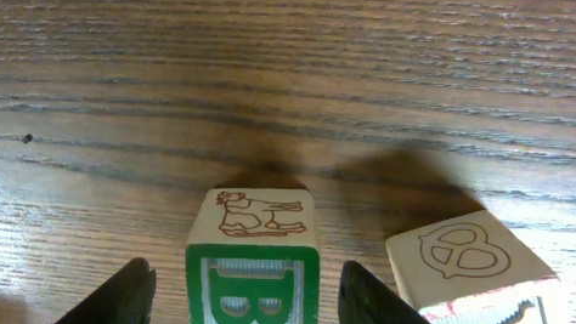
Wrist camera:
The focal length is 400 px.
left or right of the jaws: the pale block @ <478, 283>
Going by the photo, right.
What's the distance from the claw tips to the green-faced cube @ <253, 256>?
0.012 m from the fingertips.
